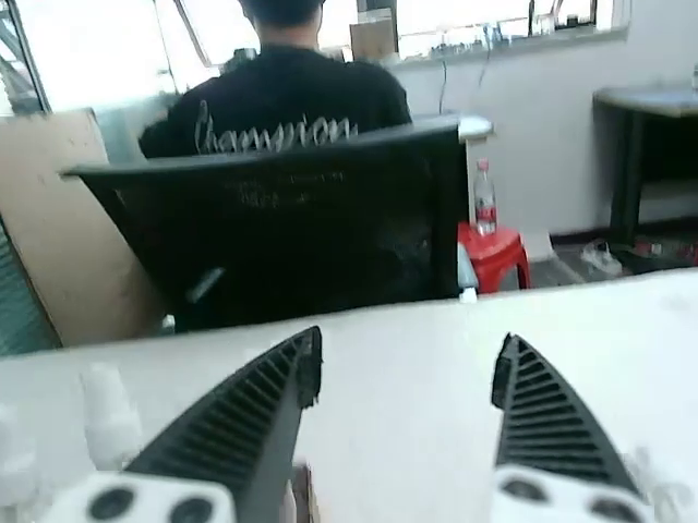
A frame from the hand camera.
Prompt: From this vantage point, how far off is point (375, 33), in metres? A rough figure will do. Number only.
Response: 1.75

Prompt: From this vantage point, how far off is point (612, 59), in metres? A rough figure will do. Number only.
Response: 1.77

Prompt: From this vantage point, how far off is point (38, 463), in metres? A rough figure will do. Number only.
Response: 0.40

